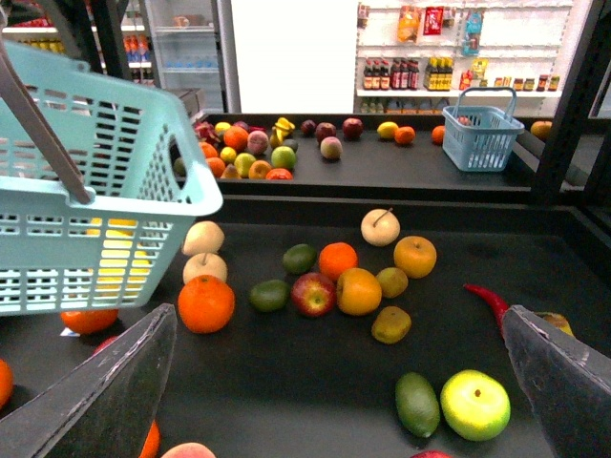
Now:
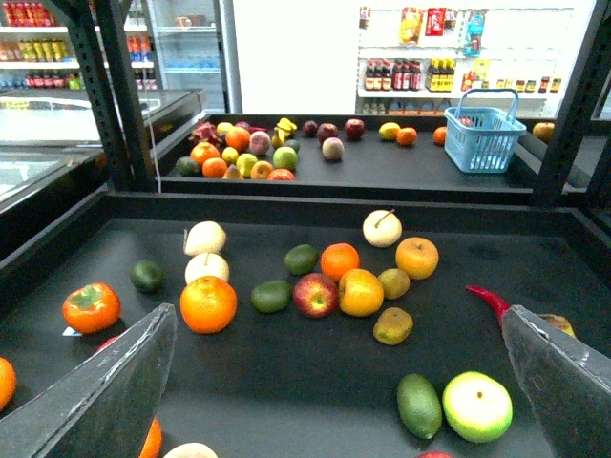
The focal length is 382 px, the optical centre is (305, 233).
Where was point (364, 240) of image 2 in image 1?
[362, 240]
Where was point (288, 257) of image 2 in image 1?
[286, 256]
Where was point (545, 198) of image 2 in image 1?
[543, 197]
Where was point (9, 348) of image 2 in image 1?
[6, 349]
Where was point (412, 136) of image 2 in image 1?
[410, 135]
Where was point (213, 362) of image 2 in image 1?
[211, 361]
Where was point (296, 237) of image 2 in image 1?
[294, 236]
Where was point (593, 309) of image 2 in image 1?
[591, 307]
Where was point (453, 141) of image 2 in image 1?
[452, 140]
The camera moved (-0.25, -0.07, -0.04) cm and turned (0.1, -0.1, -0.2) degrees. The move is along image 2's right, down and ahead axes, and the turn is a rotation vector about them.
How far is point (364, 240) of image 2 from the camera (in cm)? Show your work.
Same point in image 1: (362, 240)
Lens distortion: small
With the camera's turn undone = (362, 240) rotated by (-0.1, 0.1, 0.2) degrees = (363, 241)
Shift in x = 363 - 364 = -1 px, too small to triangulate
Estimated depth ≈ 91.1 cm
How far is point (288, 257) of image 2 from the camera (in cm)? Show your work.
Same point in image 1: (286, 256)
Lens distortion: small
With the camera's turn undone = (286, 256) rotated by (-0.1, 0.1, 0.2) degrees = (287, 257)
Shift in x = 287 - 288 = -1 px, too small to triangulate
Estimated depth ≈ 78.8 cm
